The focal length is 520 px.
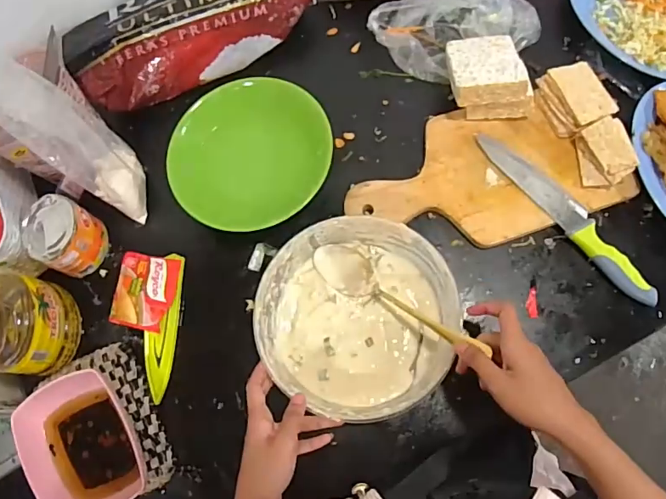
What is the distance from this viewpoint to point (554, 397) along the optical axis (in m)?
0.362

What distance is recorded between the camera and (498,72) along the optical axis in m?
0.490

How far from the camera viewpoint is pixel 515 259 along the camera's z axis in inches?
20.53

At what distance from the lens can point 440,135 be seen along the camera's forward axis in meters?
0.552

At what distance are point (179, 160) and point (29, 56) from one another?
8.59 inches

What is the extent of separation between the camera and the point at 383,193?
54.1cm

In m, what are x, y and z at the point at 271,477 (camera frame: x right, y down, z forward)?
(-0.052, 0.181, 0.388)

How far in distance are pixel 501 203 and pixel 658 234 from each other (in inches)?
7.77

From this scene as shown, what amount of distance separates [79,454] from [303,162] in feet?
1.280

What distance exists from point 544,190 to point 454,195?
3.84 inches

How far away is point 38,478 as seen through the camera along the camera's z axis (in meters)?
0.440

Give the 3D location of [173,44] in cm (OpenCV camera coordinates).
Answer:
(-18.2, -23.4, 54.1)

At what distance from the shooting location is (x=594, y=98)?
508mm

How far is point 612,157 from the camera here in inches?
19.53

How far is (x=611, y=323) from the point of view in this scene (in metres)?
0.501

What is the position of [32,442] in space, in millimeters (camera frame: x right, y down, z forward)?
(-323, 194, 458)
